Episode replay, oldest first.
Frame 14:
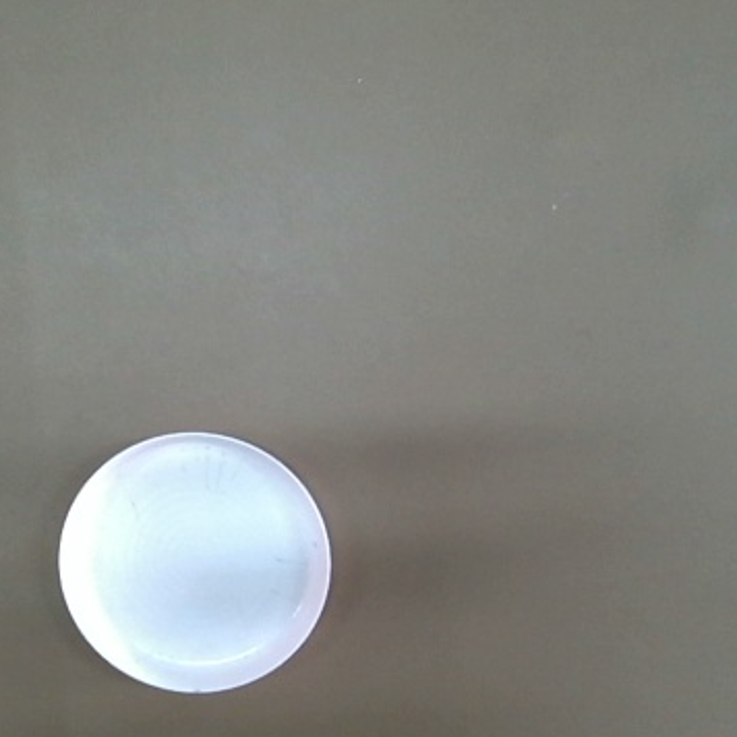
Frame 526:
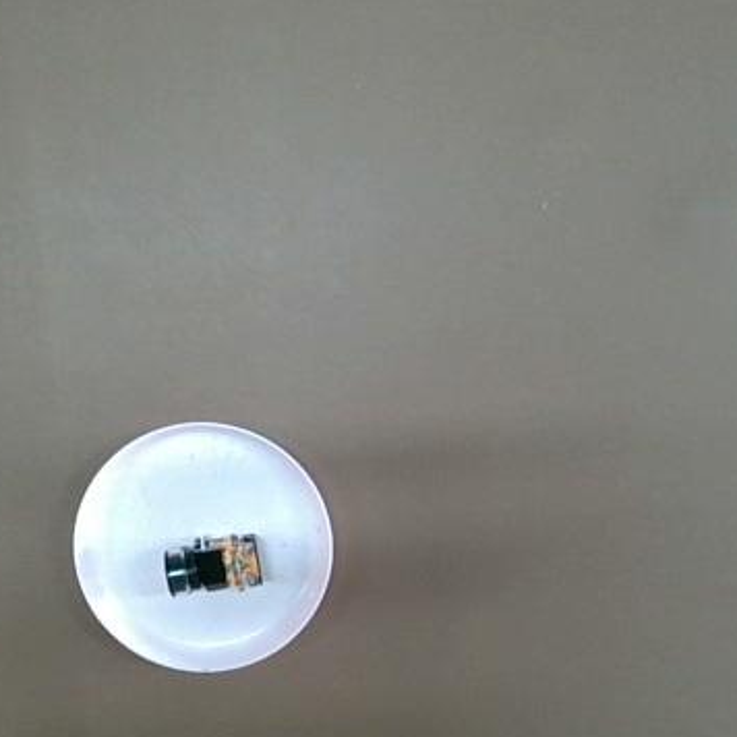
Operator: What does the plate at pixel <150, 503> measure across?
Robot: About 0.187 m across.
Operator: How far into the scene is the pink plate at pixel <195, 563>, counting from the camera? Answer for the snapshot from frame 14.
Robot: That's 0.562 m.
